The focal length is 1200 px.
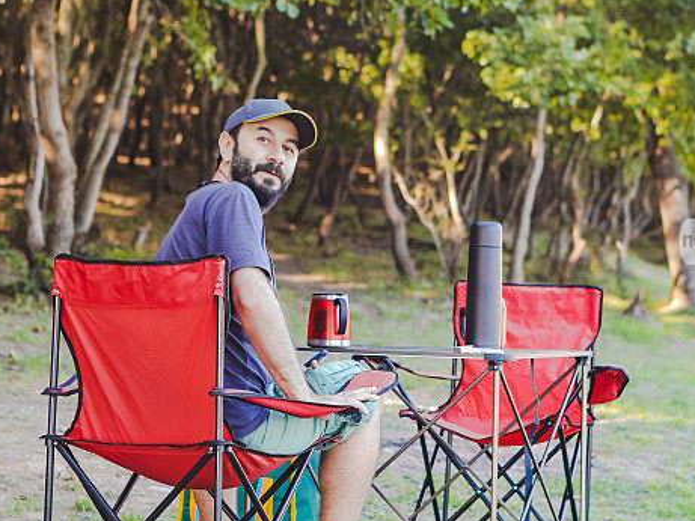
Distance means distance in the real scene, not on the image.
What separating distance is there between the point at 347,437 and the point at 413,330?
10.2 metres

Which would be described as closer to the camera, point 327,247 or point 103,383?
point 103,383

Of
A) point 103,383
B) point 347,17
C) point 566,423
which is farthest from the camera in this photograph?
point 347,17

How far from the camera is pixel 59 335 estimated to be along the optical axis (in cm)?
357

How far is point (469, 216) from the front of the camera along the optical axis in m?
21.8

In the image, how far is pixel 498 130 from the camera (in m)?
20.7

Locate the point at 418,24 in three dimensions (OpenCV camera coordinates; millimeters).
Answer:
(858, -2858, 14439)

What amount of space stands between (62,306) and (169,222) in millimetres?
17839

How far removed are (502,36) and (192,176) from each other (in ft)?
45.8

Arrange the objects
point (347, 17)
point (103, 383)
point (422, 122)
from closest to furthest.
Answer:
point (103, 383) → point (347, 17) → point (422, 122)

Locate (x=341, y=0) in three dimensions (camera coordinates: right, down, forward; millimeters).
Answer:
(-70, -3064, 14086)

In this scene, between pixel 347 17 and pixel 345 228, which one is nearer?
pixel 347 17

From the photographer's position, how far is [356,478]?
3.68 m

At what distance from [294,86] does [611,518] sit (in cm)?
1600

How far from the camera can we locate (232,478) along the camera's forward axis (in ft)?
11.5

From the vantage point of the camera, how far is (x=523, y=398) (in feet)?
16.0

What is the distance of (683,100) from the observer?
16.2 metres

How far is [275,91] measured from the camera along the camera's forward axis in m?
22.1

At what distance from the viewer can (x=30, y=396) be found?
25.9 feet

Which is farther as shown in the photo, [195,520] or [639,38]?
[639,38]

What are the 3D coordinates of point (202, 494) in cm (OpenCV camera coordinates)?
(-47, 76, 394)

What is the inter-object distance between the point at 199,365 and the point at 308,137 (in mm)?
944

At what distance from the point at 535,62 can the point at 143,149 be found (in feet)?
69.3
